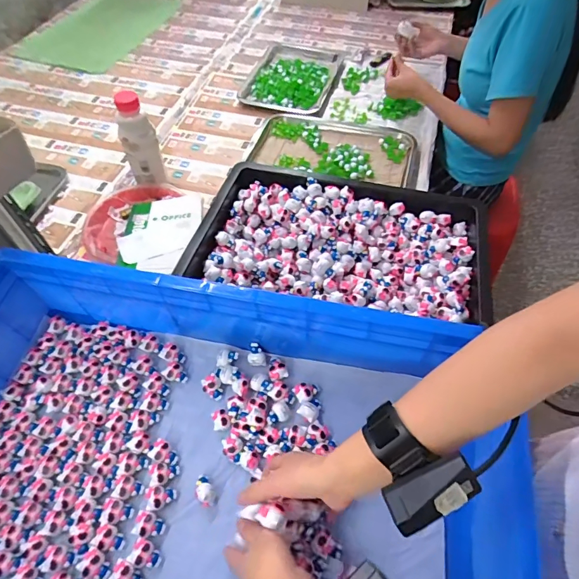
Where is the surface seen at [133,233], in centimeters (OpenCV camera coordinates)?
(-28.4, -10.2, 74.0)

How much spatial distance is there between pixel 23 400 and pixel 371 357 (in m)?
0.477

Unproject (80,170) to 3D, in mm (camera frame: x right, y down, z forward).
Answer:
(-463, -263, 902)

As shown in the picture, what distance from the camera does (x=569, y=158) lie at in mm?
2176

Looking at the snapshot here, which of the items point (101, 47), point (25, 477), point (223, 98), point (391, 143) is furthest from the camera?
point (101, 47)

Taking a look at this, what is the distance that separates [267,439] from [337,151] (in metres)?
0.655

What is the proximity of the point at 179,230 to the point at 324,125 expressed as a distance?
474 millimetres

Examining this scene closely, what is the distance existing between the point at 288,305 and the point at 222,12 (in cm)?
137.4

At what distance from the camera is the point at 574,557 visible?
0.368 metres

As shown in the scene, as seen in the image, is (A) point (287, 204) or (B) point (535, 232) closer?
(A) point (287, 204)

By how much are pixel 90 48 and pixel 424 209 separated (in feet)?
3.978

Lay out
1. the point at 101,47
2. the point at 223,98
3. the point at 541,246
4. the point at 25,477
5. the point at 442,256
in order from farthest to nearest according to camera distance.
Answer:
the point at 541,246, the point at 101,47, the point at 223,98, the point at 442,256, the point at 25,477

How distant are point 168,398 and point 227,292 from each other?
189mm

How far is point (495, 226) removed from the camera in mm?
1122

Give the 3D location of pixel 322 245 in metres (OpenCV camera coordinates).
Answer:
(0.057, -0.075, 0.693)

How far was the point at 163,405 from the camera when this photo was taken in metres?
0.555

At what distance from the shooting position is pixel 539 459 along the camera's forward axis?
522 mm

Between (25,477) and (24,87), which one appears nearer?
(25,477)

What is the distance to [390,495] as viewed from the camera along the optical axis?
0.313 meters

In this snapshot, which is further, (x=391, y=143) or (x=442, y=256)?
(x=391, y=143)

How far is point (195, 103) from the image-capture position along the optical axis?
1077 millimetres

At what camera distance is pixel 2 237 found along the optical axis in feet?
1.956

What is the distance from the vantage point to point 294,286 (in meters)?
0.643
